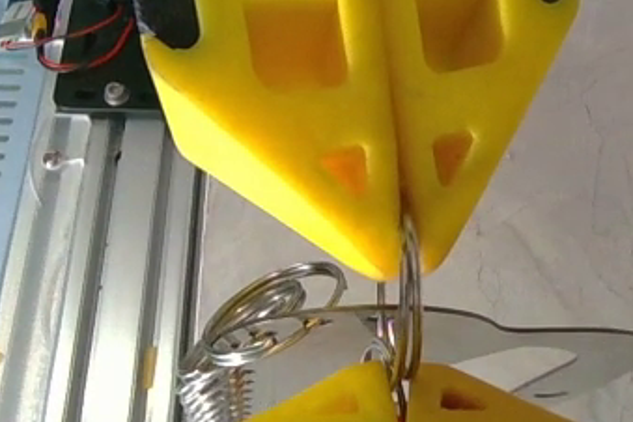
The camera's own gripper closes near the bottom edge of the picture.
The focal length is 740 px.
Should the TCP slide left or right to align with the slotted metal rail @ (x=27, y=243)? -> left
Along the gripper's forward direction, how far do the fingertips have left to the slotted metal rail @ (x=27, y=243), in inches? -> 9.6
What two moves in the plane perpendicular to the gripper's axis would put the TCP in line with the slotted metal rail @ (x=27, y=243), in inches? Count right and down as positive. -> (-7.5, 5.7)
